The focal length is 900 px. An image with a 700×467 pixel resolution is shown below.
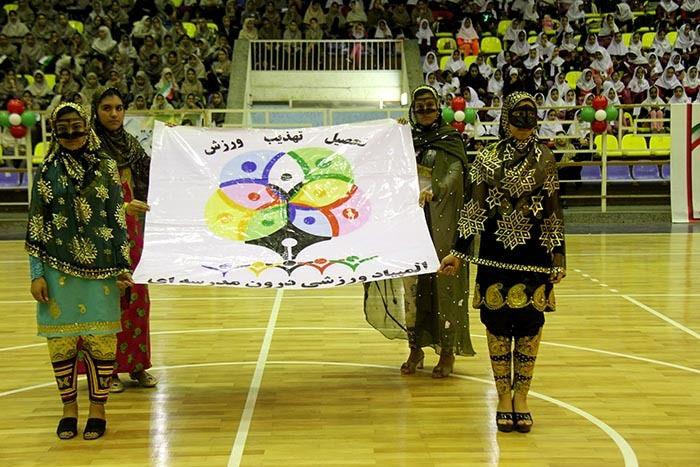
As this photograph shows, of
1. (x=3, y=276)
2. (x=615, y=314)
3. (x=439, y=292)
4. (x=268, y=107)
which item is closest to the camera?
(x=439, y=292)

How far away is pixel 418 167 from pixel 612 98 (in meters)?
9.96

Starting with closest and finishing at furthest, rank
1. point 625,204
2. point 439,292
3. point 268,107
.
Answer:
point 439,292
point 625,204
point 268,107

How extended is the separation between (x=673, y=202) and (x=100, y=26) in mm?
10470

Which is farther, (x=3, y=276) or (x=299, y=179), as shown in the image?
(x=3, y=276)

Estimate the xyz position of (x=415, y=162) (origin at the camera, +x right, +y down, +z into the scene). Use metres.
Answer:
(0.38, -0.41, 5.13)

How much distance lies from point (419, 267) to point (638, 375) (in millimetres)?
1568

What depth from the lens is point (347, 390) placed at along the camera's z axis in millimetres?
4910

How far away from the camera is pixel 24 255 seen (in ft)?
34.2

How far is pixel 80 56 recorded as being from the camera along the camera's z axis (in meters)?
15.7

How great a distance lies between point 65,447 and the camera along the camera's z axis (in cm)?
399

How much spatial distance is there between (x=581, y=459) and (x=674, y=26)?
1560cm

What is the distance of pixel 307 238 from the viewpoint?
4.83 metres

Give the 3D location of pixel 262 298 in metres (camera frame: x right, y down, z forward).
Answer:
(-0.78, 0.58, 7.96)

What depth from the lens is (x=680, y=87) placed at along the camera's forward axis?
48.3 ft

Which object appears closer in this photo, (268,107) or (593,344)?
(593,344)

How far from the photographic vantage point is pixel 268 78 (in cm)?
1669

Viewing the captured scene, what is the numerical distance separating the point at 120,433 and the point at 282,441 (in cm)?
77

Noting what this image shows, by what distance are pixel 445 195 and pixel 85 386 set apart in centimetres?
228

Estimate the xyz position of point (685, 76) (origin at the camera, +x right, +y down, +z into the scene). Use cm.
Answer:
(584, -273, 1559)

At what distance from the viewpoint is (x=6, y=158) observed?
1303 centimetres

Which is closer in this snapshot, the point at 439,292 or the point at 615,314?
the point at 439,292

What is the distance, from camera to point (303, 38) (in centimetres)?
1711
